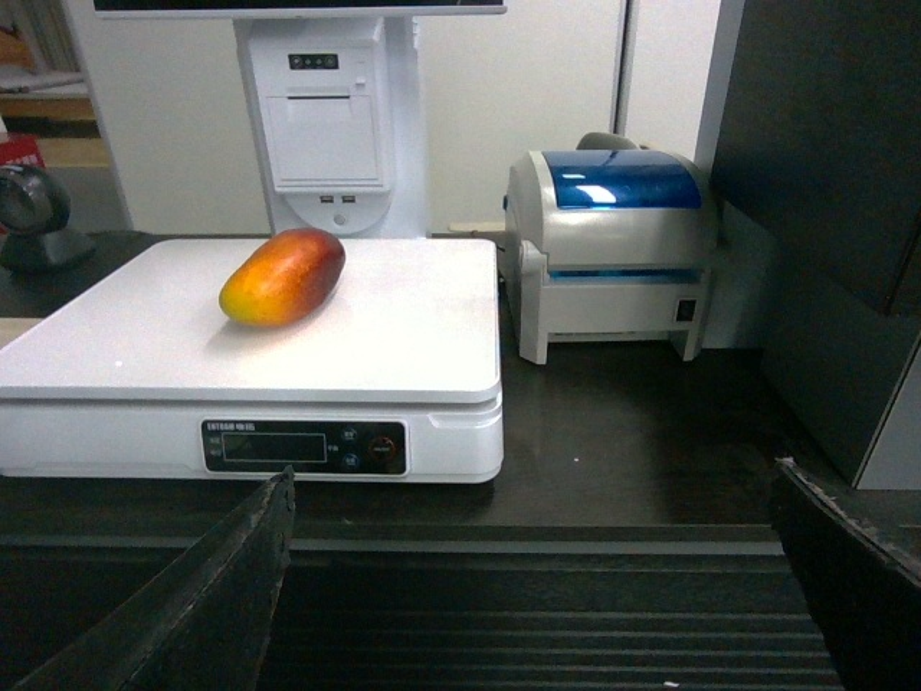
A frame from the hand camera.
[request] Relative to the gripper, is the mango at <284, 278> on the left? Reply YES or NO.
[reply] YES
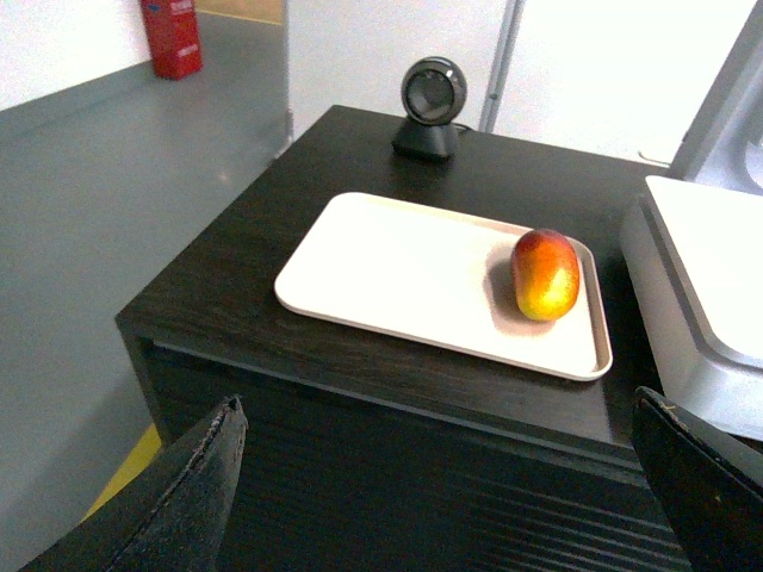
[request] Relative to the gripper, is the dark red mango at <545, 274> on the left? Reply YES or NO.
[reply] NO
